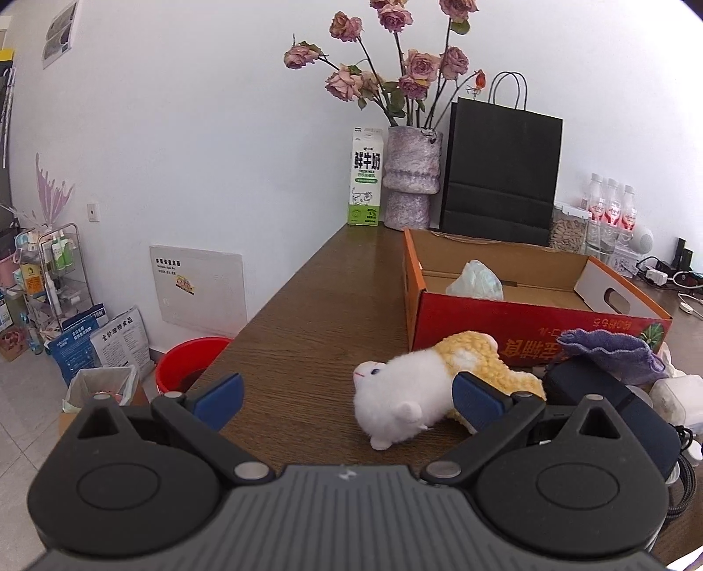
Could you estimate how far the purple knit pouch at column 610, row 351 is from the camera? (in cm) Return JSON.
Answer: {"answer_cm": 19.4}
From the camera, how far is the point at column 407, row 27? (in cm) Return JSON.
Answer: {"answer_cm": 62.4}
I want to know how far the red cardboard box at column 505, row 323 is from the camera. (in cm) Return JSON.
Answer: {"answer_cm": 26.7}
